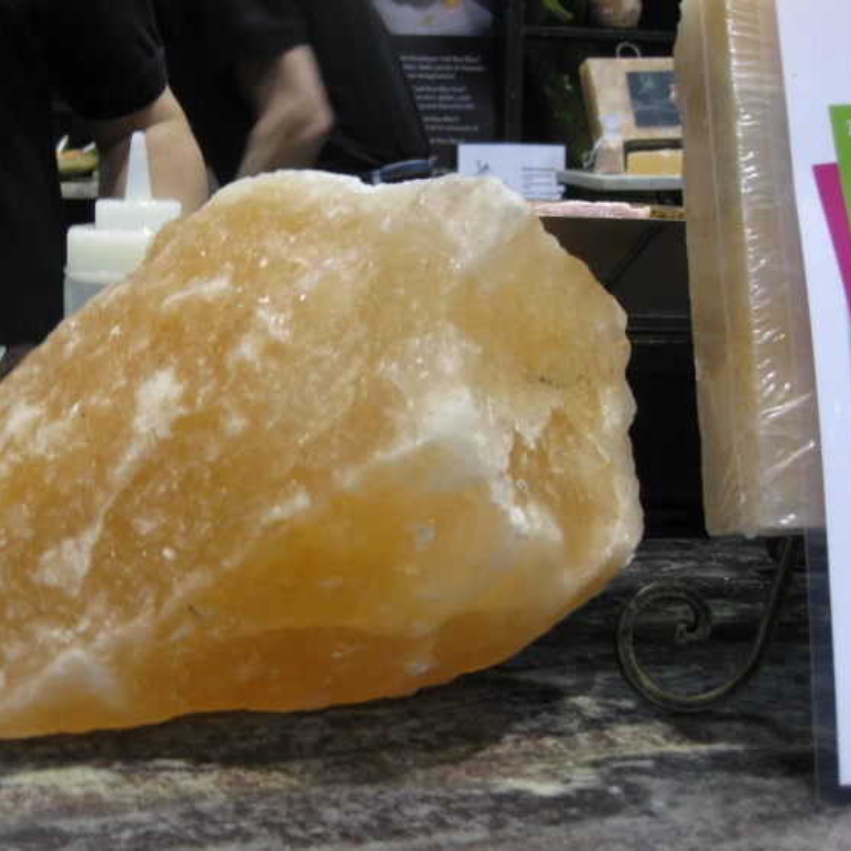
depth of the metal scroll stand seen at 701,635
Round it. 26 in
How far back from the lens is the large salt rock? Round it. 23 in
Is the distance from the camera to the white squeeze bottle smaller than the distance from the camera to pixel 9,96? Yes
